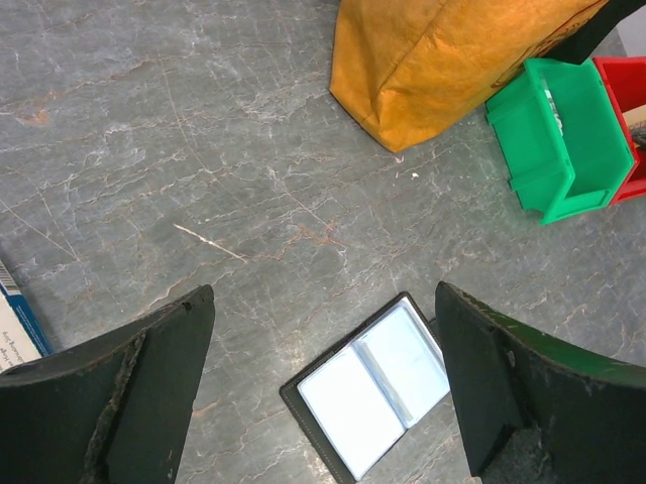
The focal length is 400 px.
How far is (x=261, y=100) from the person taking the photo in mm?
389

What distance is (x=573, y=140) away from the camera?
1.673ft

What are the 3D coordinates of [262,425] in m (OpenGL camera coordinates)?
(-0.054, -0.150, -0.323)

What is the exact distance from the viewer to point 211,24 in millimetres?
387

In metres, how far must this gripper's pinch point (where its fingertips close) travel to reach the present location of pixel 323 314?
0.220

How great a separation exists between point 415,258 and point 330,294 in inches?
4.09

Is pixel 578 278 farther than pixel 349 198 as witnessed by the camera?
Yes

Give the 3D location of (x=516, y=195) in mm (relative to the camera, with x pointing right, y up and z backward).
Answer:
(233, 60, -490)

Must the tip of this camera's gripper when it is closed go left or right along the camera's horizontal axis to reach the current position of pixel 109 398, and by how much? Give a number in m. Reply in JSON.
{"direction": "left", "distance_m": 0.042}

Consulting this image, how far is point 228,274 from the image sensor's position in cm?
34.0

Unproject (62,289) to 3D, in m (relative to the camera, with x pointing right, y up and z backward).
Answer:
(-0.200, -0.035, -0.293)

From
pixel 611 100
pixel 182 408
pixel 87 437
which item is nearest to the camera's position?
pixel 87 437

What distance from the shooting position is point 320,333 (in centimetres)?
35.9

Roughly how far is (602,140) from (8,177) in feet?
2.010

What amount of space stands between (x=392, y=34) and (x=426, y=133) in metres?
0.116

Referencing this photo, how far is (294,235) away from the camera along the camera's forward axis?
0.370 m

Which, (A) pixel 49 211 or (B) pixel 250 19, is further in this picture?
(B) pixel 250 19

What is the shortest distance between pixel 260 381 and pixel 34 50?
33.1cm

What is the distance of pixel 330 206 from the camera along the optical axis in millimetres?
391

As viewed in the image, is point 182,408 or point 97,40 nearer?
point 182,408

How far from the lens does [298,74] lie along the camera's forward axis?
16.19 inches

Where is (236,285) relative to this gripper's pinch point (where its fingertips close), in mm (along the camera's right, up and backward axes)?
(-78, -17, -192)

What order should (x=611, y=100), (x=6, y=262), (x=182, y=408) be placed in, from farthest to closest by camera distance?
1. (x=611, y=100)
2. (x=6, y=262)
3. (x=182, y=408)

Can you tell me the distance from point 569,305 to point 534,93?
0.257 meters

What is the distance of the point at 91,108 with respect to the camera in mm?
329

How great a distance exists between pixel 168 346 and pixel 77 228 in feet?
0.837

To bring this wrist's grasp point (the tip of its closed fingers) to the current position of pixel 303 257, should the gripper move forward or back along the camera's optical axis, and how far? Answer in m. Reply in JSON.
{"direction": "forward", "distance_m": 0.220}
